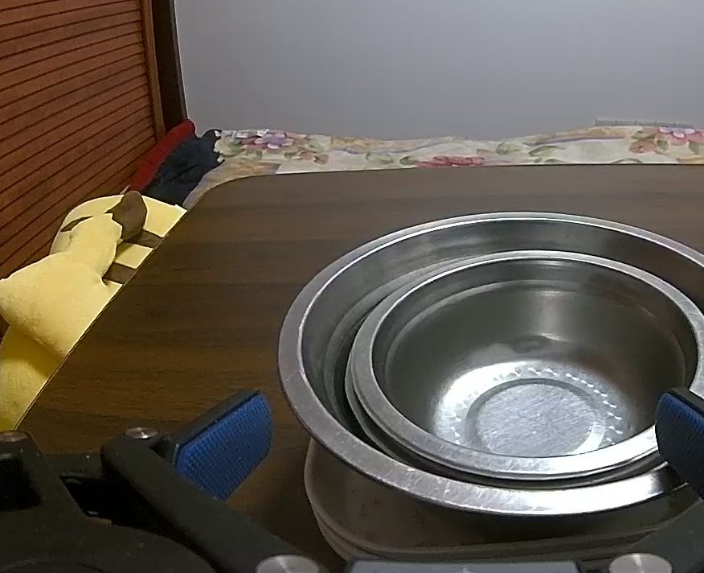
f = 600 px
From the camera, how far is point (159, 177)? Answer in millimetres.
1274 millimetres
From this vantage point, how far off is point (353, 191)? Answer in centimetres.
54.2 centimetres
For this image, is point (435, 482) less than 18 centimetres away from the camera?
yes
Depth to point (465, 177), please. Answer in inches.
21.5 inches
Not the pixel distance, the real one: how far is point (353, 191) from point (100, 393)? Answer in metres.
0.303 metres
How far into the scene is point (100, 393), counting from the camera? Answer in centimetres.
32.1 centimetres
